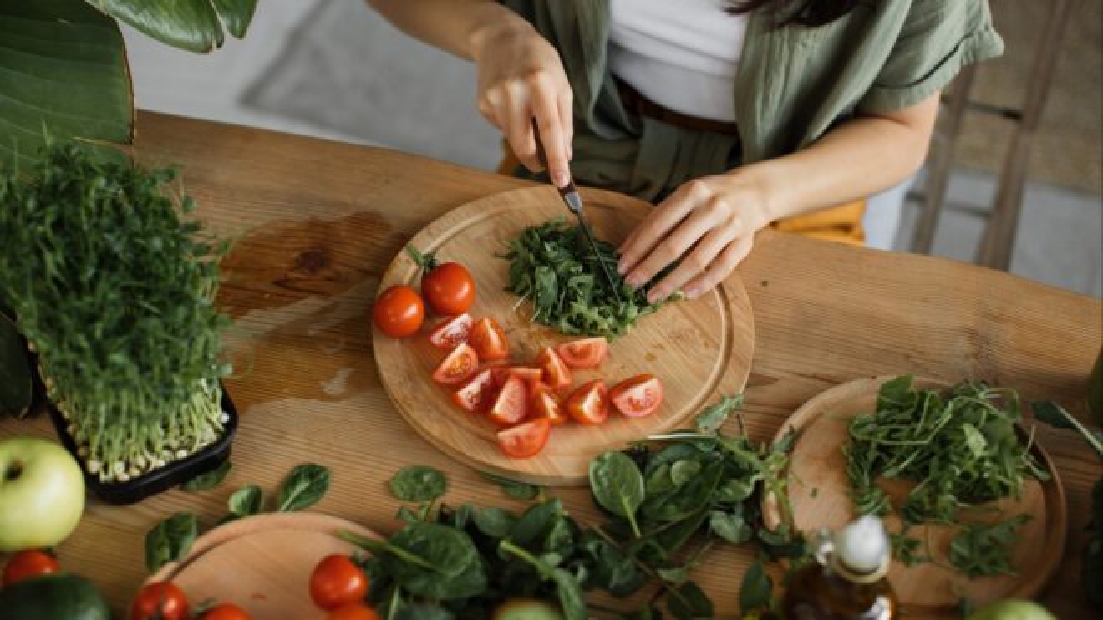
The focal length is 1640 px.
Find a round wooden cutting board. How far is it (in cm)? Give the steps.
Pixel: (647, 348)
Edges: (376, 331), (751, 355)
Size in pixels = √((751 - 376)² + (355 - 331)²) = 376 px
True size ≈ 32.0 cm
Depth = focal length × true size / size in pixels = 1640 × 32.0 / 376 = 139.6 cm
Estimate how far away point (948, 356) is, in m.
1.405
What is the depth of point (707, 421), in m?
1.329
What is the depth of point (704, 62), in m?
1.621
